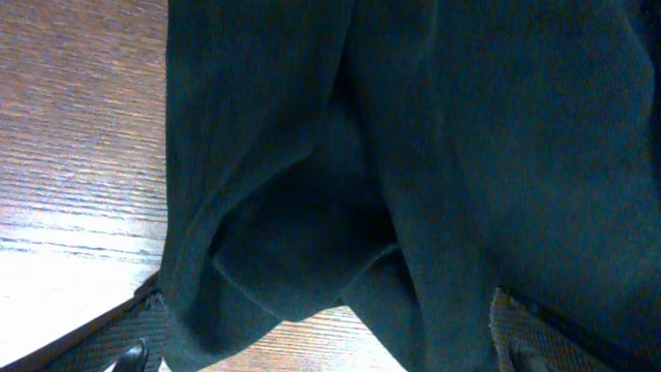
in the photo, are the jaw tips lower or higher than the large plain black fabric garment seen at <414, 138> Lower
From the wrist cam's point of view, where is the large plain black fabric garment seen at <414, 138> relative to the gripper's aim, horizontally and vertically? Right 1.4 inches; up 1.2 inches
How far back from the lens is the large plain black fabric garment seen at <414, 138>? 5.4 inches
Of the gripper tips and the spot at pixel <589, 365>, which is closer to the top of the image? The gripper tips
